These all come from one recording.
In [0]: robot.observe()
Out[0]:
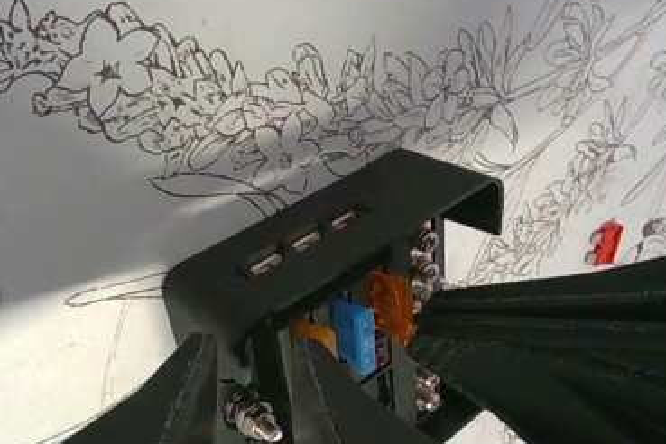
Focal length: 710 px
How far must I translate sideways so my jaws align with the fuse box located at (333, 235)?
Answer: right 2.4 centimeters
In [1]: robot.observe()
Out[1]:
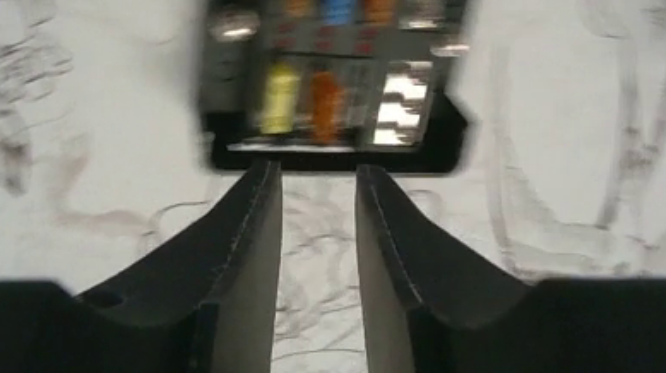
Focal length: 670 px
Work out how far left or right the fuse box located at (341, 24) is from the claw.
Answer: right 1.1 centimeters
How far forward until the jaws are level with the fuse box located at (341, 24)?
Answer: approx. 6.0 centimeters
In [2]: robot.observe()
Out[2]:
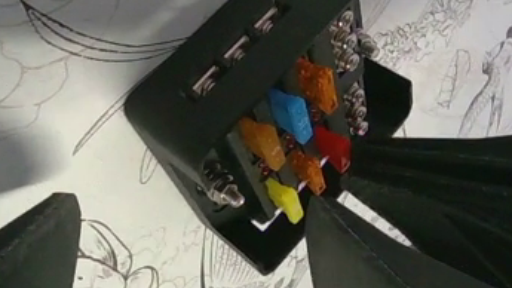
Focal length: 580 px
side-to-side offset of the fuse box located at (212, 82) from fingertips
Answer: right 1.0 centimeters
